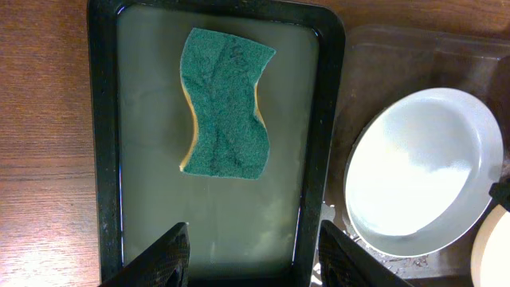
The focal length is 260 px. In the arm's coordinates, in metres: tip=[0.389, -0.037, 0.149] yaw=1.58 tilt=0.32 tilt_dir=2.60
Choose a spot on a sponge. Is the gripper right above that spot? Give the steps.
Sponge: pixel (224, 59)
Where the gripper would land: (228, 155)
Error right in the picture: about -0.003 m
Error up in the picture: about 0.077 m
Picture right, in the arm's axes = (cos(yaw), sin(yaw)) = (cos(1.58), sin(1.58)) = (-0.009, 1.000)
Picture up, in the arm's axes = (-sin(yaw), cos(yaw)) = (-1.000, -0.009)
Move = error right * picture right + error up * picture up = -0.003 * (-0.009, 1.000) + 0.077 * (-1.000, -0.009) = (-0.077, -0.004) m
Goal = tip + move = (0.389, -0.037) + (-0.077, -0.004) = (0.312, -0.041) m
Length of the move = sqrt((-0.077)^2 + (-0.004)^2) = 0.077 m
Lined up (within 0.02 m)? 0.077 >= 0.02, so no
